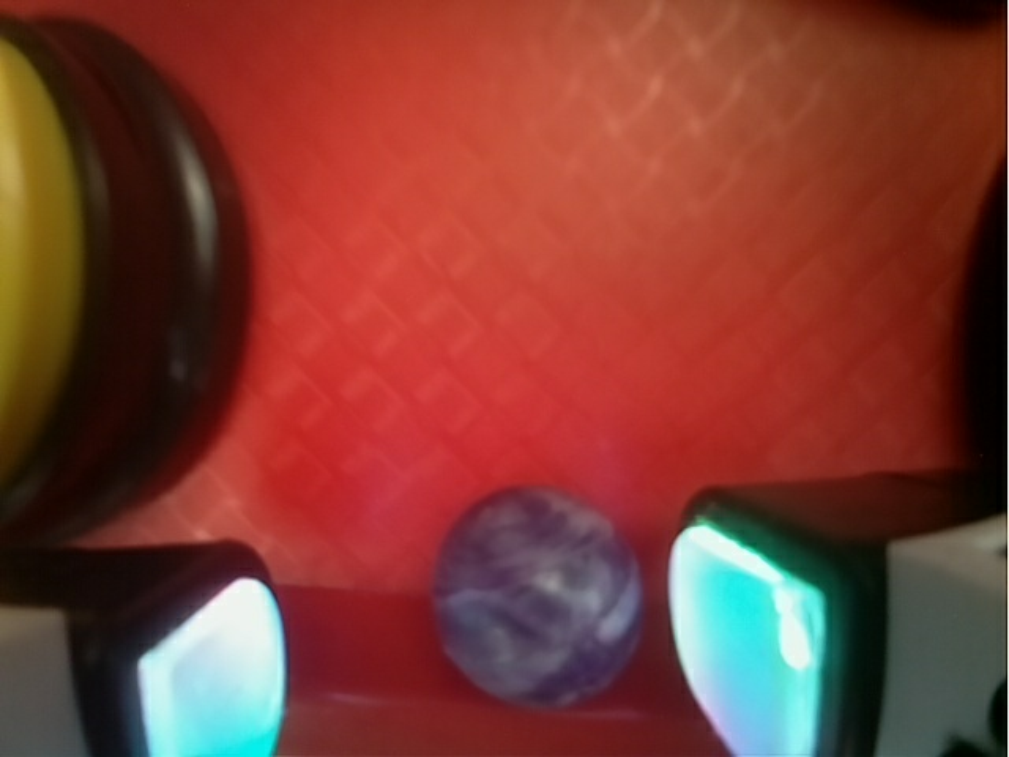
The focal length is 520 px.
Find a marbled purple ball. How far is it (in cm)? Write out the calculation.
Location: (538, 579)
Opposite edges: (538, 488), (538, 705)
Size in pixels = 705 - 488 = 217 px
Physical size ≈ 2.4 cm
Depth = focal length × physical size / size in pixels = 520 × 2.4 / 217 = 5.8 cm
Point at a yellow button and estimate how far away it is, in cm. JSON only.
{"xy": [40, 188], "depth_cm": 5.1}
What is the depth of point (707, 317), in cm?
7.4
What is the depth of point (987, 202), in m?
0.070
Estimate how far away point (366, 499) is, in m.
0.080
